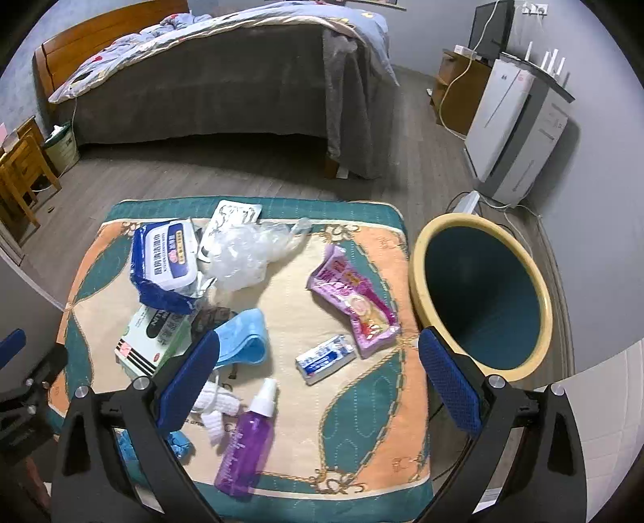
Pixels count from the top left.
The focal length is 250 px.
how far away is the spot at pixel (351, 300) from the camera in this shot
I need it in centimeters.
25.6
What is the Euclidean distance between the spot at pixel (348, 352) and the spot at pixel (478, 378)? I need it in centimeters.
17.7
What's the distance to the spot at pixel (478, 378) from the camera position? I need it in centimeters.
6.6
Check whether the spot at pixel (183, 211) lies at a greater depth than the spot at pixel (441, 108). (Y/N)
N
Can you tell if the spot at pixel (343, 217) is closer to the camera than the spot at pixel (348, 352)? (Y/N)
N
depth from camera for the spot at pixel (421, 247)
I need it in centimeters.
29.1
